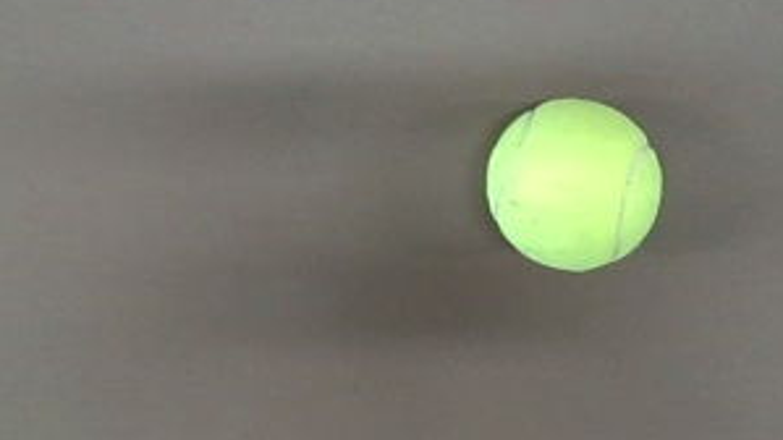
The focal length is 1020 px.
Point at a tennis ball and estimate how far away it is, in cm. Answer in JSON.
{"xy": [574, 184], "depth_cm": 37.1}
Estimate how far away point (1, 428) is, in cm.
46.8
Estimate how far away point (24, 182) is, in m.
0.438
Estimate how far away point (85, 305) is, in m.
0.450
